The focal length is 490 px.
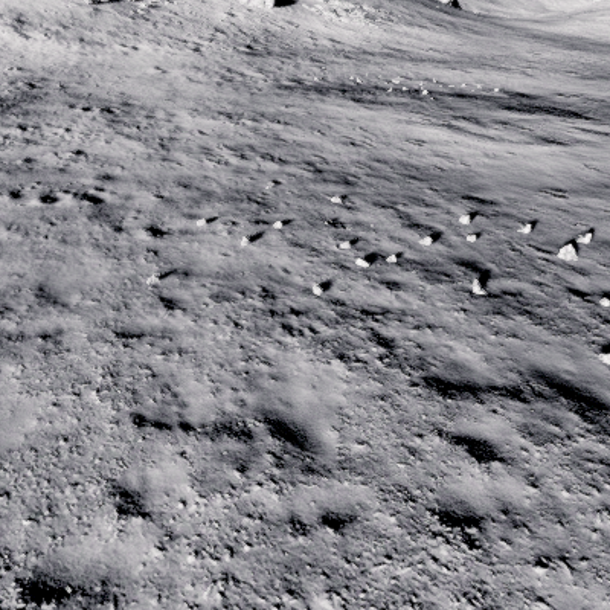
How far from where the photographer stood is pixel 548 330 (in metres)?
8.07

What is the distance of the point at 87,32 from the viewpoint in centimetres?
4122

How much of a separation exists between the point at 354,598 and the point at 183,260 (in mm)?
7667

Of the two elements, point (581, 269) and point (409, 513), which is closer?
point (409, 513)

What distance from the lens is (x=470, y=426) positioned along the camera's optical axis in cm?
634

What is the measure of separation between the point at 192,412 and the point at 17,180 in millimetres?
11926

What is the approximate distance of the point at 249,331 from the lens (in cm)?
835

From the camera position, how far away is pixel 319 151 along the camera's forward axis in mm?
17558

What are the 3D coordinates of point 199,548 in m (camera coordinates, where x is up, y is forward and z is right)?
(-2.46, 5.19, -1.05)

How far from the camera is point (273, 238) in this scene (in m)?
11.4

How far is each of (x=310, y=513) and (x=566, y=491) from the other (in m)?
2.93

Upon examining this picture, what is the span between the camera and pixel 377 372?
24.1ft

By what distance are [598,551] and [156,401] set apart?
5625 millimetres

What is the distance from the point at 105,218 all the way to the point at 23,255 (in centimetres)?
219

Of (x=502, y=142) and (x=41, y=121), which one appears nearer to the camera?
(x=502, y=142)

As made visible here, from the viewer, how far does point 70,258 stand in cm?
1084

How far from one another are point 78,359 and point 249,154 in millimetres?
11216

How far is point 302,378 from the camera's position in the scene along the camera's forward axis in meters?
7.29

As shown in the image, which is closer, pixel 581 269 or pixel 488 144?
pixel 581 269

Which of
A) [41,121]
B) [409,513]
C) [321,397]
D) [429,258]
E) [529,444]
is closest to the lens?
[409,513]

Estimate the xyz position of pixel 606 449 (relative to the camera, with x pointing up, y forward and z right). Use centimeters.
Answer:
(-182, 590, 381)

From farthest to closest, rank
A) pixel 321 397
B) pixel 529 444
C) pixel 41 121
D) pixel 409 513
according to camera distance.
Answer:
pixel 41 121
pixel 321 397
pixel 529 444
pixel 409 513

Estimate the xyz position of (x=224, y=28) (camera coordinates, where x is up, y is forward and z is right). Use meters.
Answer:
(26.26, 46.06, -7.43)
